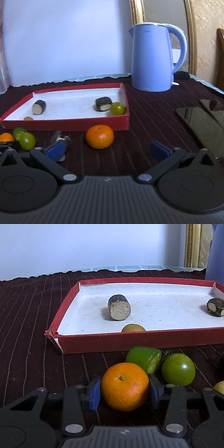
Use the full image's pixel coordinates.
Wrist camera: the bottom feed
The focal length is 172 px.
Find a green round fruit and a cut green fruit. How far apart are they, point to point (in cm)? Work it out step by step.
Green round fruit: pixel (178, 369), depth: about 15.1 cm
Cut green fruit: pixel (144, 359), depth: about 16.0 cm
Gap across the image: about 3.2 cm
Depth gap = 16.0 - 15.1 = 0.9 cm
Total distance = sqrt(gap across the image^2 + depth gap^2) = sqrt(3.2^2 + 0.9^2) = 3.3 cm
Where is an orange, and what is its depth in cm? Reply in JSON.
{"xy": [124, 386], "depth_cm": 12.4}
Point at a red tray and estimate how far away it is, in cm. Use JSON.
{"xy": [162, 338], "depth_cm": 19.5}
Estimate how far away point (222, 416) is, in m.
0.062
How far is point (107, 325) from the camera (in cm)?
25.5
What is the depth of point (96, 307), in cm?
30.1
